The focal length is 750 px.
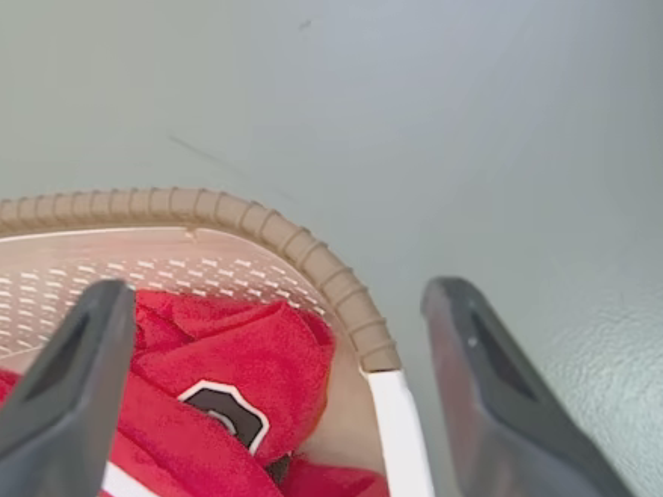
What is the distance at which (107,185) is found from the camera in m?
0.358

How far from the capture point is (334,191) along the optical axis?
327 millimetres

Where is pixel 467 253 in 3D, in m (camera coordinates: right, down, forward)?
(0.055, 0.002, 0.309)

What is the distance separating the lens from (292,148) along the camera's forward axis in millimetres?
337

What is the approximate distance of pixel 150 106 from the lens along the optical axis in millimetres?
360

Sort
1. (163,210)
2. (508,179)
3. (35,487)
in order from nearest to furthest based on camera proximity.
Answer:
(35,487)
(163,210)
(508,179)

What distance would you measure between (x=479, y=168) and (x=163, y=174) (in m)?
0.147

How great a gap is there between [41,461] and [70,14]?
14.20 inches

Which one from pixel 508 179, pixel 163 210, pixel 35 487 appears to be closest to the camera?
pixel 35 487

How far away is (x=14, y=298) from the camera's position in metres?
0.268

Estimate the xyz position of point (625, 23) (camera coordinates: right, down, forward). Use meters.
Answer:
(0.119, -0.092, 0.313)

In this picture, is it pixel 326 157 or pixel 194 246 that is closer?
pixel 194 246

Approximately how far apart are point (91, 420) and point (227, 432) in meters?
0.198

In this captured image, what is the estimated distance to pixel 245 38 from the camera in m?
0.354

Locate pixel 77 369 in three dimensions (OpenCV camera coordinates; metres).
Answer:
(-0.030, 0.015, 0.086)

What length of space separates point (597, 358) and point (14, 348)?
236 millimetres

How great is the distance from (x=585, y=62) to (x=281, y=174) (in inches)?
5.32

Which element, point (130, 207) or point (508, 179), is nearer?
point (130, 207)

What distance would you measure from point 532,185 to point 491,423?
0.237 meters

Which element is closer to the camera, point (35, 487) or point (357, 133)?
point (35, 487)

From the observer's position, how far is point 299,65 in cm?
34.4

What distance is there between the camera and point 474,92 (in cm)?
32.2

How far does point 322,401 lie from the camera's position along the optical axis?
10.94 inches
